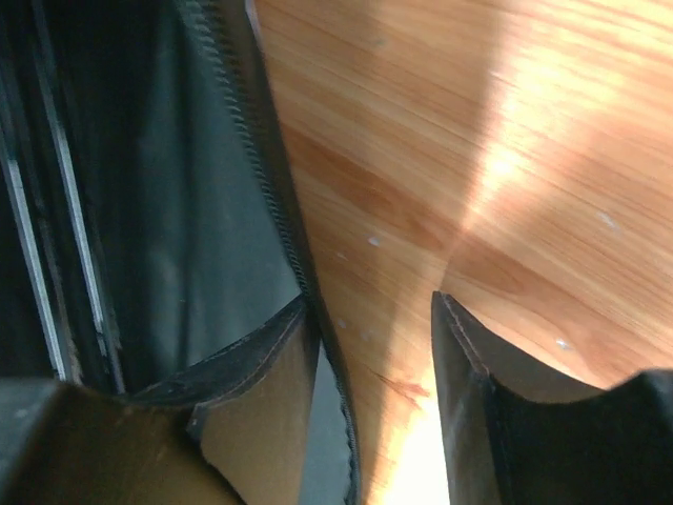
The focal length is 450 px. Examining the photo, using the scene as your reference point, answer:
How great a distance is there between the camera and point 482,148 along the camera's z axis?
0.418ft

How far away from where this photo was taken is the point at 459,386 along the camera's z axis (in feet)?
0.337

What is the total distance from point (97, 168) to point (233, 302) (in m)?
0.083

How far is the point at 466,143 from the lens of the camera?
0.425ft

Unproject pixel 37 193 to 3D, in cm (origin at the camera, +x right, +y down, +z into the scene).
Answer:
(-13.2, -2.6, 21.1)

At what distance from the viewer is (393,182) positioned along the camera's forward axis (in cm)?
14.8

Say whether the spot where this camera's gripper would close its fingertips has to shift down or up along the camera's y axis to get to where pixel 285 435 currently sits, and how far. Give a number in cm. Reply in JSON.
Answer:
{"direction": "down", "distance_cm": 2.5}

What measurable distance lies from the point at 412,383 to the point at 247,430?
0.104 metres

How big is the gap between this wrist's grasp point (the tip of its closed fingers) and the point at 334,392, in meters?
0.060

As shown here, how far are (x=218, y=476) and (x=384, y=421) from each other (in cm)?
13.1

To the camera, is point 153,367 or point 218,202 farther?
point 153,367

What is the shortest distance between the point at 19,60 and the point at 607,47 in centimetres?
21.6

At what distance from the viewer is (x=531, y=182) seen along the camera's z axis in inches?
4.81

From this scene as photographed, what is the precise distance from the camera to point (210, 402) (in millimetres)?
63

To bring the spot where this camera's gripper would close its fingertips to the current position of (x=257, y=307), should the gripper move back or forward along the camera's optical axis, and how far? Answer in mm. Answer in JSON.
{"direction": "forward", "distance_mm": 45}

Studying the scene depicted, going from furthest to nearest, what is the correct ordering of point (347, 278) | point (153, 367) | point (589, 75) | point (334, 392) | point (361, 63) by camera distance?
point (153, 367) → point (334, 392) → point (347, 278) → point (361, 63) → point (589, 75)

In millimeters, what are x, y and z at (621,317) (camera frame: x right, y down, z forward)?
(80, 18, 119)

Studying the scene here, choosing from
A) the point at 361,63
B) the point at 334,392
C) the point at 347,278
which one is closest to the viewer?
the point at 361,63

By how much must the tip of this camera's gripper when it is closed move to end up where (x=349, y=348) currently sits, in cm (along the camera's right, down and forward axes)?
(-0.1, 2.2, 3.3)

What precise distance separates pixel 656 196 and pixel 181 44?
6.28 inches

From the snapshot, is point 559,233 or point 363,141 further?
point 363,141

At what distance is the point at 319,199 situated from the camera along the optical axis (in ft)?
0.550

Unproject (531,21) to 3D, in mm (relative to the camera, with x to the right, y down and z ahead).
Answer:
(50, -59, 110)

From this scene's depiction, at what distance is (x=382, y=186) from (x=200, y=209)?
7.9cm

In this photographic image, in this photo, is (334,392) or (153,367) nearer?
(334,392)

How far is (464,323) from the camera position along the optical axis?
0.359 ft

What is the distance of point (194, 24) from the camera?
16.6 cm
